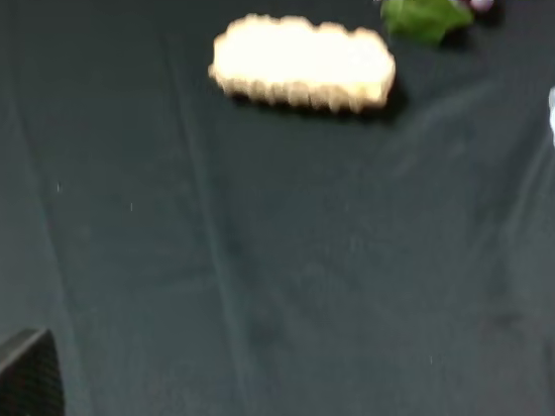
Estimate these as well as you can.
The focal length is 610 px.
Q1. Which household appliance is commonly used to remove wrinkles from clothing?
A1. An iron

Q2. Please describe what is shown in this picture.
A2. The picture shows a pale yellow, bumpy-edged oblong object on a dark surface, with part of a leafy green item at the top edge.

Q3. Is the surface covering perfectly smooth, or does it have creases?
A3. It has creases.

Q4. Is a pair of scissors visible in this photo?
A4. No, there are no scissors visible.

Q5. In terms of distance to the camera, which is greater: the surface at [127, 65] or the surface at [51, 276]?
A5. surface at [127, 65]

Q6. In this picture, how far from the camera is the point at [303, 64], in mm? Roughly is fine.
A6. 468

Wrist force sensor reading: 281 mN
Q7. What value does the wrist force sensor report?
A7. 281 mN

